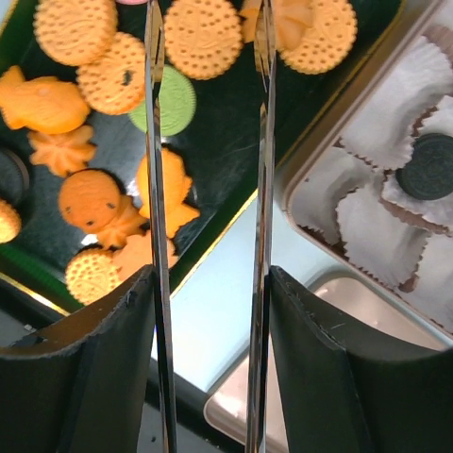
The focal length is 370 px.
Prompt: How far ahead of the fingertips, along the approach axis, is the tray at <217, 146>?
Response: 123 millimeters

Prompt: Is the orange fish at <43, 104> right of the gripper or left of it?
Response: left

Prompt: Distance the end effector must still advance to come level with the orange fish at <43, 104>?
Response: 114 millimeters

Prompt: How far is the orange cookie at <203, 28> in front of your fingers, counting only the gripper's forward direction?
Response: 150 millimeters

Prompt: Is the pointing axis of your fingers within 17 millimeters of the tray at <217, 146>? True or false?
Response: false

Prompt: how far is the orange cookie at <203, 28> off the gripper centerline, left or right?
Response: left by 5 millimeters

